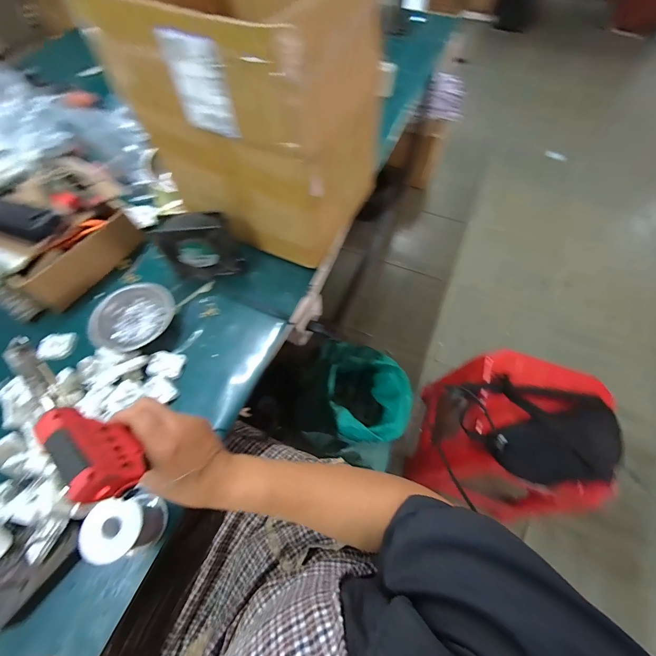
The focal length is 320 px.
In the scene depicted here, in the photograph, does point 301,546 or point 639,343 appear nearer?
point 301,546

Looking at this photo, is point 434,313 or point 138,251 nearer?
point 138,251

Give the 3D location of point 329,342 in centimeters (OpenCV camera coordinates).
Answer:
(0.4, 4.1, 89.1)

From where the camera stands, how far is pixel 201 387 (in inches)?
19.90

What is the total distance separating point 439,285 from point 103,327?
1303 mm

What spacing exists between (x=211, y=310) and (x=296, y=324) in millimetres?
154

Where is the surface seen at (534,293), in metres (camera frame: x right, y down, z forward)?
(0.905, -0.149, 1.378)

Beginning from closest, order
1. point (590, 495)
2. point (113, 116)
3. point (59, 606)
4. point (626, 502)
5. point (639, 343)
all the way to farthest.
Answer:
point (59, 606)
point (590, 495)
point (113, 116)
point (626, 502)
point (639, 343)

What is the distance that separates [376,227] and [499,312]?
72.0 cm

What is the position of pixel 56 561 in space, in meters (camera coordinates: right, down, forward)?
(-0.331, 0.285, 0.384)

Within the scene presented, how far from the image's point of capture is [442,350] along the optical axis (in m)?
1.287

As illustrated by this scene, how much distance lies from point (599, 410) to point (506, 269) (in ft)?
2.961

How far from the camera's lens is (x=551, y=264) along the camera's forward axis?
136.3 centimetres

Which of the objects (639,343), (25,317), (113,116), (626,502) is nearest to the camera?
(25,317)

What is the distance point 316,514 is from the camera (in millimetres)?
320

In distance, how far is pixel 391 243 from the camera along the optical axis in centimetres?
152.2

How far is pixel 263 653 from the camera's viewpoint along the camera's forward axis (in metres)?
0.228

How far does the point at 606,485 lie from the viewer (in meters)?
0.616

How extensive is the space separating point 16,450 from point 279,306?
42.2cm

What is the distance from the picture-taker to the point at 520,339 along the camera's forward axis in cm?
130.6

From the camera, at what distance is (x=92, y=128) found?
74.0 centimetres

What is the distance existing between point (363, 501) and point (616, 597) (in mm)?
1260

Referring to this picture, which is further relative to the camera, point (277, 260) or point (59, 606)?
point (277, 260)
